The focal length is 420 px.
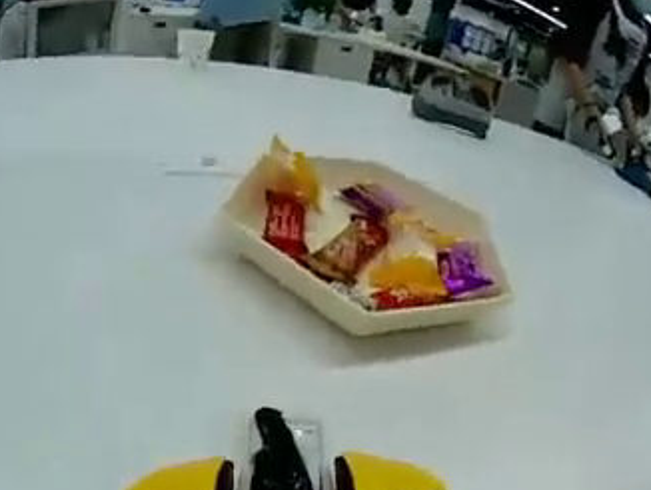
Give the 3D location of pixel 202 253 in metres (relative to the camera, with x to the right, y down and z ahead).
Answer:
(-0.081, 0.005, 0.270)

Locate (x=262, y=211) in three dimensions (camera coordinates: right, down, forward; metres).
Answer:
(-0.045, -0.025, 0.302)

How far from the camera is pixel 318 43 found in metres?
2.510

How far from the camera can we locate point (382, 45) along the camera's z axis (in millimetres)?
2783

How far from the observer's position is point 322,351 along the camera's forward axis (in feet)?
0.735

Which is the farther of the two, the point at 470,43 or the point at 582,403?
the point at 470,43

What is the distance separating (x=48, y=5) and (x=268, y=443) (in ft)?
6.318

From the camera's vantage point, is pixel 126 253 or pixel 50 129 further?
pixel 50 129

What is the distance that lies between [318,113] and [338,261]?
1.410ft

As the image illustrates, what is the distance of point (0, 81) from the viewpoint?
21.51 inches

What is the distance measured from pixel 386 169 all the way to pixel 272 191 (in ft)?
0.410

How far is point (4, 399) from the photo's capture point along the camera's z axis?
140 millimetres

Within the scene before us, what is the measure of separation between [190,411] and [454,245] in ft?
0.726

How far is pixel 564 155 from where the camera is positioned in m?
0.996

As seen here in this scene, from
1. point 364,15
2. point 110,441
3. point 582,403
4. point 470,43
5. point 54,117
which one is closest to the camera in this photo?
point 110,441

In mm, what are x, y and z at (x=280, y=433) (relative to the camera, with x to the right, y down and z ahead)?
(-16, 70, 146)

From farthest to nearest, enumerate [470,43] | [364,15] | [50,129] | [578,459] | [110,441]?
[470,43] > [364,15] > [50,129] > [578,459] > [110,441]

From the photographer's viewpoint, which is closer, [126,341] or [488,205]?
[126,341]

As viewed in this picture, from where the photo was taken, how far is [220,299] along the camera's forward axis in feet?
0.779

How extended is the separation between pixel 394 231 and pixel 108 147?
0.291 m

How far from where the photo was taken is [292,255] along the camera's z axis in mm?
269

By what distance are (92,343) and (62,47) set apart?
6.293 ft

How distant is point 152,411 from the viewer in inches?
6.49
